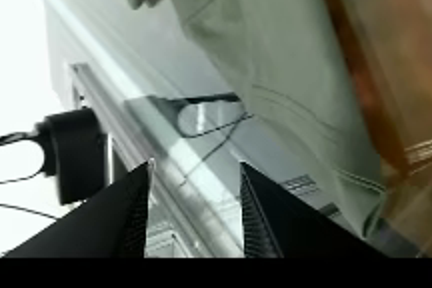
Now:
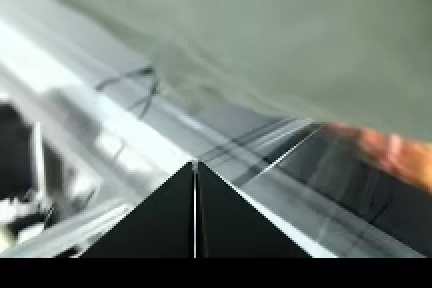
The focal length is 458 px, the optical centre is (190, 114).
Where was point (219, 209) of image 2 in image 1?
on the gripper
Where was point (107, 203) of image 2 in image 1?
[160, 224]
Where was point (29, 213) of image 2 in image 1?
hidden
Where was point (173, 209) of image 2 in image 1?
on the gripper
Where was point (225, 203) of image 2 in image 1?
on the gripper
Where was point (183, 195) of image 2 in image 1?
on the gripper
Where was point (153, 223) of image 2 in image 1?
on the gripper
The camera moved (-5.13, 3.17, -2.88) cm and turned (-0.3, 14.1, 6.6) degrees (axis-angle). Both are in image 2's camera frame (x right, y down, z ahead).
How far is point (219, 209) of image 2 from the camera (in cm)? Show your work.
Same point in image 1: it moves with the camera, so can't triangulate
Depth by eye ≈ 14.9 cm
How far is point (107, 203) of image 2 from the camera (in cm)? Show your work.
Same point in image 1: (160, 224)
Lens distortion: small
Without the rotation = (160, 224) rotated by (0.3, -14.1, -6.6) degrees = (57, 236)
Shift in x = 57 − 107 = -50 px
Pixels from centre = 57 − 190 = -133 px
Depth = (focal length × move right − pixels from centre × move ahead) ÷ shift = (458 × (-5.13) − (-133) × (-2.88)) ÷ (-50) = (-2349.54 − 383.04) ÷ (-50) = -2732.58 ÷ (-50) = 54.7 cm
